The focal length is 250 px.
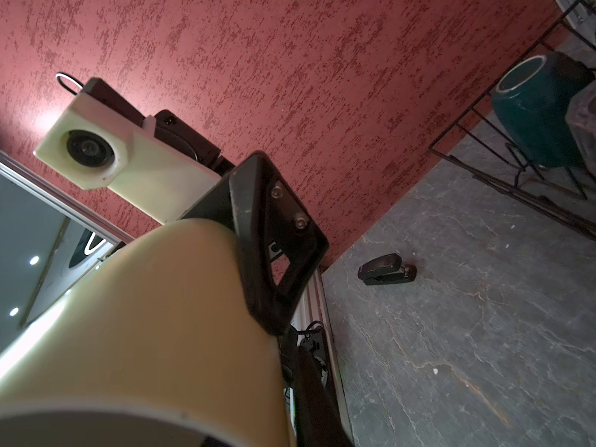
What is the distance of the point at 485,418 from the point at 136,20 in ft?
2.664

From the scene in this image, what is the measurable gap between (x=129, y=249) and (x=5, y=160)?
86.3cm

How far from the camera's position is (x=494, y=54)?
557 millimetres

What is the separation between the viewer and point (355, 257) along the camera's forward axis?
0.620 m

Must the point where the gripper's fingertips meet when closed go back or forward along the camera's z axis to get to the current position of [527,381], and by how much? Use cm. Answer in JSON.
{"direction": "forward", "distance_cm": 18.5}

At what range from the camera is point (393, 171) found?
65.1 cm

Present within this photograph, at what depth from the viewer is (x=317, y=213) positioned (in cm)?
68.9

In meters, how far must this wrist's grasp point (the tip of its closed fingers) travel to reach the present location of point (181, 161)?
0.112

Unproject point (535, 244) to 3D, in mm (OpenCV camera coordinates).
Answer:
(292, 24, 346)

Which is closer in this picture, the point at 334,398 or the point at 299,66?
the point at 334,398

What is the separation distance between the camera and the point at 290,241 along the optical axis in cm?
13.3

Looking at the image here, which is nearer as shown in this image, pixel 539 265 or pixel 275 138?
pixel 539 265

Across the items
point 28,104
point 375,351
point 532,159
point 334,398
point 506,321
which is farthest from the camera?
point 28,104

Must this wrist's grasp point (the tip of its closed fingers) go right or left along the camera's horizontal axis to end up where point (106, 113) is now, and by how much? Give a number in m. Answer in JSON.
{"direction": "left", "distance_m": 0.080}

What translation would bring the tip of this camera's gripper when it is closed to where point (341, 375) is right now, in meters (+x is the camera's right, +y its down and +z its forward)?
(0.084, 0.200, 0.362)

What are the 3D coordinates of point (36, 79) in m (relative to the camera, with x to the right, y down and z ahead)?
(-0.605, -0.310, 0.511)

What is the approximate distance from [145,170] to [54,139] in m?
0.040

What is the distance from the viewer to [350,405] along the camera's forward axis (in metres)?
0.413

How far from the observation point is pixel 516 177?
0.401 m

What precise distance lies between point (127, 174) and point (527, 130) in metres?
0.425

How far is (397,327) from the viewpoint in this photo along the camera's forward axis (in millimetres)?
428

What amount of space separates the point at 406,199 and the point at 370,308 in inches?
9.79

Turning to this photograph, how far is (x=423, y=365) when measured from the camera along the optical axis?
36.3cm

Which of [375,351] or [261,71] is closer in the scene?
[375,351]

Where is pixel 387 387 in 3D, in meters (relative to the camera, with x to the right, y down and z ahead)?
(0.127, 0.222, 0.385)

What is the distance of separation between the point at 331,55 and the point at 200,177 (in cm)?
50.7

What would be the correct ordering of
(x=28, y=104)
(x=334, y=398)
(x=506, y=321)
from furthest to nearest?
(x=28, y=104) → (x=506, y=321) → (x=334, y=398)
